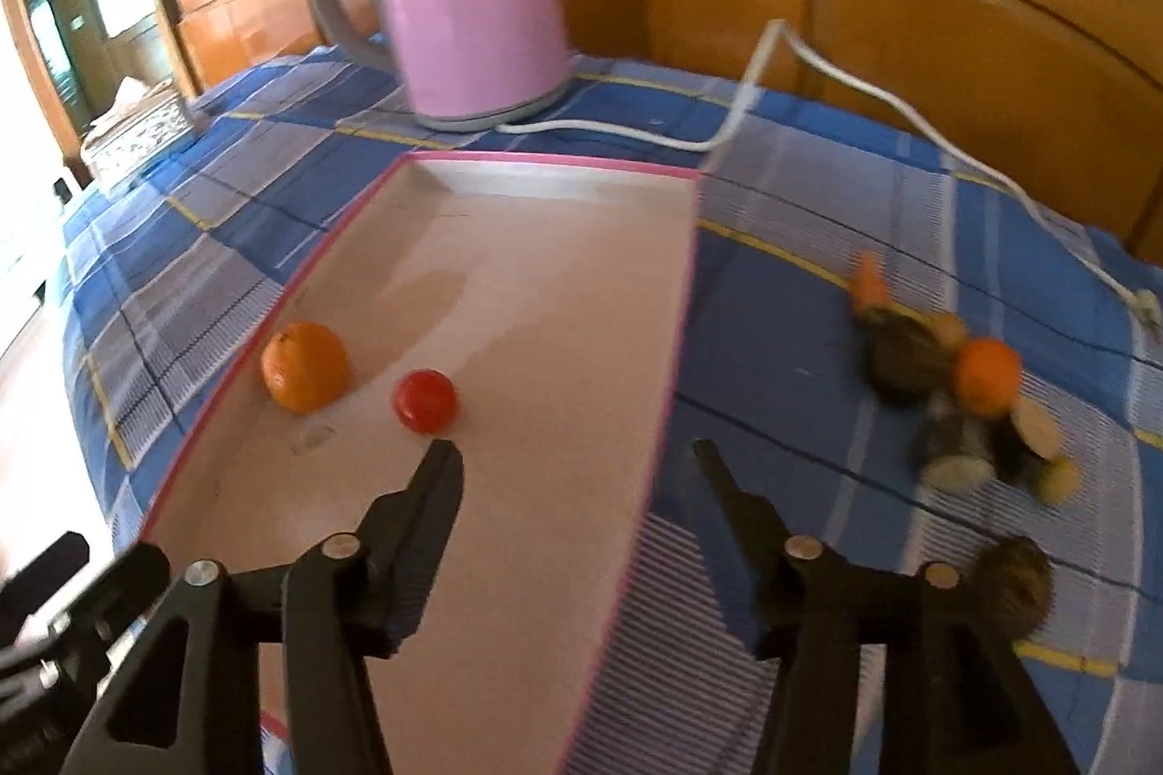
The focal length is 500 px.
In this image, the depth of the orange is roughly 182mm.
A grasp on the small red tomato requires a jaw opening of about 26mm.
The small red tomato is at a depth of 177mm.
